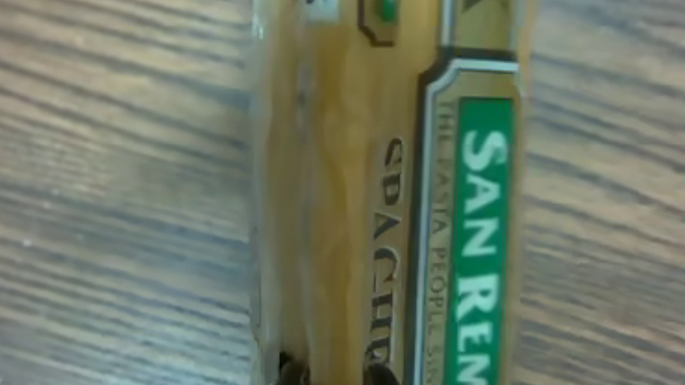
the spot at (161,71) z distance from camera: 14.1 centimetres.
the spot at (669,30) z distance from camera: 13.9 centimetres.
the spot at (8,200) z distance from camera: 14.5 centimetres.
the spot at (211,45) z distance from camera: 14.0 centimetres.
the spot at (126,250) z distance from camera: 14.7 centimetres.
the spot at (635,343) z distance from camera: 14.9 centimetres.
